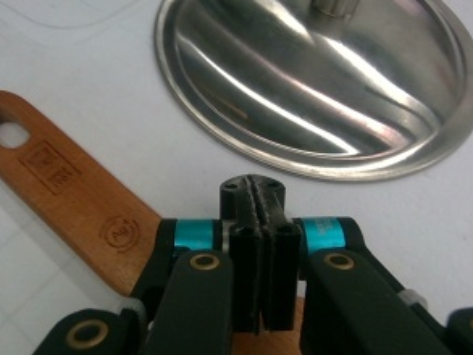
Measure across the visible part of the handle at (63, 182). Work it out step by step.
Physical size ≈ 2.4 cm
Edge pixels: (35, 211), (90, 156)
Apparent size = √((90 − 35)² + (211 − 156)²) = 78 px
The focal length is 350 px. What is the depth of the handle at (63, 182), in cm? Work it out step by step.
Distance from the camera = focal length × physical size / apparent size = 350 × 2.4 / 78 = 10.8 cm
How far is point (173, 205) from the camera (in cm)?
12.0
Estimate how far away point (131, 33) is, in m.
0.16
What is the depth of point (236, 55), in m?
0.15
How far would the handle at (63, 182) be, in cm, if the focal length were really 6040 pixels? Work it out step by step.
Distance from the camera = focal length × physical size / apparent size = 6040 × 2.4 / 78 = 185.8 cm
